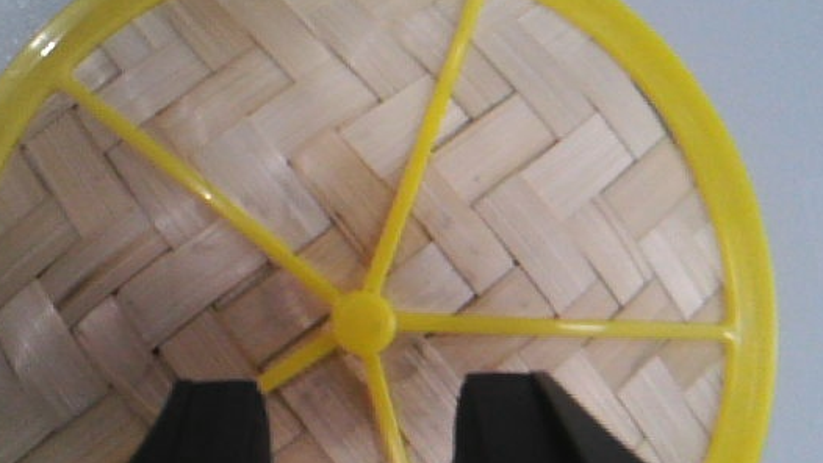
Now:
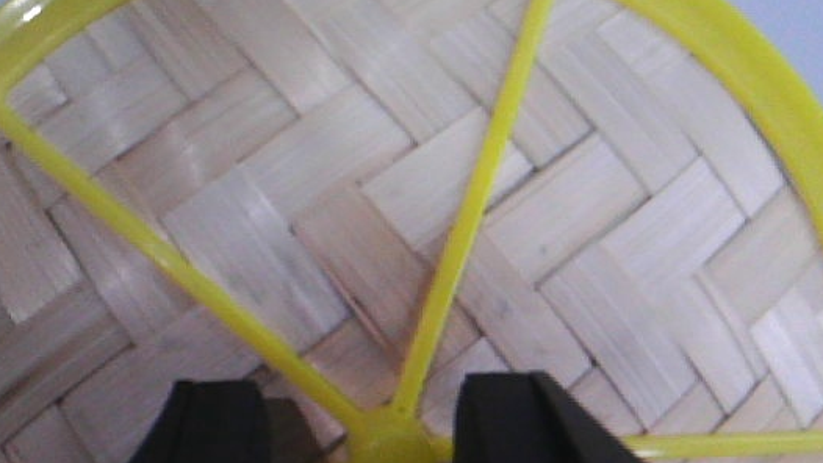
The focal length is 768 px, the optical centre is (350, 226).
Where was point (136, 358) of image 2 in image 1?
[174, 259]
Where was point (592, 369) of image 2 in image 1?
[514, 268]
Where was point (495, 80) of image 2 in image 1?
[439, 55]
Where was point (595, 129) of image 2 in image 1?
[515, 91]
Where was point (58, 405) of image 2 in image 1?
[114, 296]
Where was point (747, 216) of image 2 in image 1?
[635, 157]
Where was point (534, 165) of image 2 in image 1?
[469, 116]
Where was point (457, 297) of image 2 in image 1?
[412, 212]
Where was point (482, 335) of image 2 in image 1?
[431, 240]
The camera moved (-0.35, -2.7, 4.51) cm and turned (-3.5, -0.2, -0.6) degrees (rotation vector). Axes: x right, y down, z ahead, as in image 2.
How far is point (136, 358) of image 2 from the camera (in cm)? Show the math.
Same point in image 1: (174, 259)
Lens distortion: small
Without the rotation = (174, 259) rotated by (3.5, 0.2, 0.6) degrees = (177, 210)
Parallax in y = 210 − 358 = -148 px
Pixels from centre = 210 − 226 = -16 px
Depth = (focal length × move down − pixels from centre × move ahead) / parallax = (768 × (-2.7) − (-16) × 4.51) / (-148) = (-2073.6 − (-72.16)) / (-148) = -2001.44 / (-148) = 13.5 cm
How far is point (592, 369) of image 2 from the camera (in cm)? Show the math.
Same point in image 1: (514, 268)
Lens distortion: small
Without the rotation = (514, 268) rotated by (3.5, 0.2, 0.6) degrees = (516, 223)
Parallax in y = 223 − 369 = -146 px
Pixels from centre = 223 − 226 = -3 px
Depth = (focal length × move down − pixels from centre × move ahead) / parallax = (768 × (-2.7) − (-3) × 4.51) / (-146) = (-2073.6 − (-13.53)) / (-146) = -2060.07 / (-146) = 14.1 cm
